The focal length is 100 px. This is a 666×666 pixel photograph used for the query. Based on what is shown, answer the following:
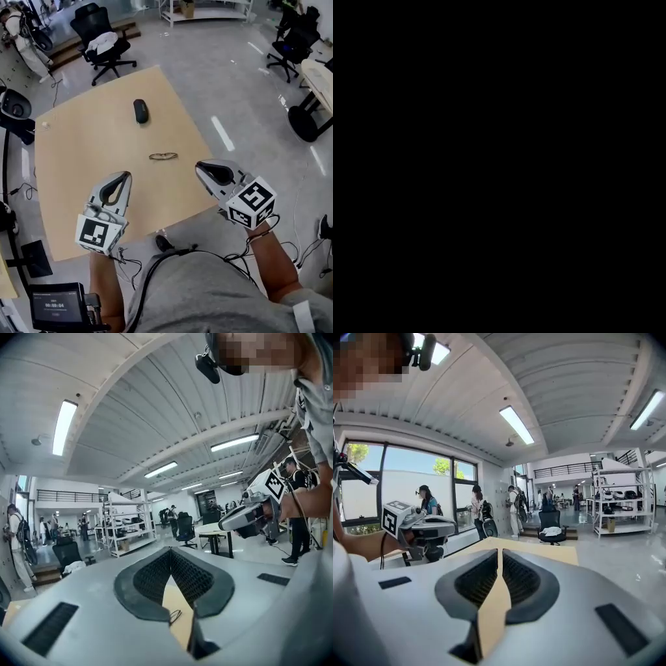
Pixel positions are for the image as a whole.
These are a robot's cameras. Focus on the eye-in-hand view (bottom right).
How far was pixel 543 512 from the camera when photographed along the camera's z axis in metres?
2.20

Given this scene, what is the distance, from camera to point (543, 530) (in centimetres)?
199.9

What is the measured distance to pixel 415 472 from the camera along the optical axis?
1.71m

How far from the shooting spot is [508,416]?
1204 mm

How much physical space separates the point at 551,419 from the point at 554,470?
273.8 centimetres

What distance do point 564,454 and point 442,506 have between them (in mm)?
3824

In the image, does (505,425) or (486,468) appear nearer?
(505,425)

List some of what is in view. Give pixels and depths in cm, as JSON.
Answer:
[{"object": "tabletop", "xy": [552, 553], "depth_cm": 69.8}]

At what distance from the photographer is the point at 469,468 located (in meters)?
2.95

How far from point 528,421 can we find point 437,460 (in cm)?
225.7

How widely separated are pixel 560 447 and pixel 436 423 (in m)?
3.35

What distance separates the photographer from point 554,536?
1.72 metres

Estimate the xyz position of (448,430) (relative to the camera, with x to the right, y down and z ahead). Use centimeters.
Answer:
(-108.7, -146.9, 172.0)

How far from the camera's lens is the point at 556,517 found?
203.4 cm

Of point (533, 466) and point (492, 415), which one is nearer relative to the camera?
point (492, 415)

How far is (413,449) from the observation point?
5.167 feet

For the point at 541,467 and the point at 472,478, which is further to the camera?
the point at 541,467

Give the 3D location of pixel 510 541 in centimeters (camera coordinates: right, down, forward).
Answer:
(12.1, 47.4, 105.6)
